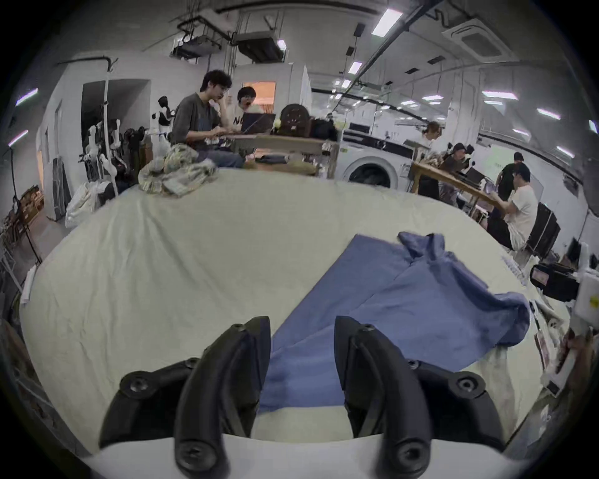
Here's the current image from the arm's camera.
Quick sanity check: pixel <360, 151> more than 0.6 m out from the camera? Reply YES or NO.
YES.
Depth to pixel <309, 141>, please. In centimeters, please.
The depth is 116 cm.
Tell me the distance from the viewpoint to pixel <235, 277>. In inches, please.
That's 11 in.
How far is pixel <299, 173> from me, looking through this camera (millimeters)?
1446 mm, roughly.
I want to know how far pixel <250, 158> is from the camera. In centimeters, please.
The camera is 180 cm from pixel <250, 158>.
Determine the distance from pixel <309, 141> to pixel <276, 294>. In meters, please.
They're about 1.20 m apart.
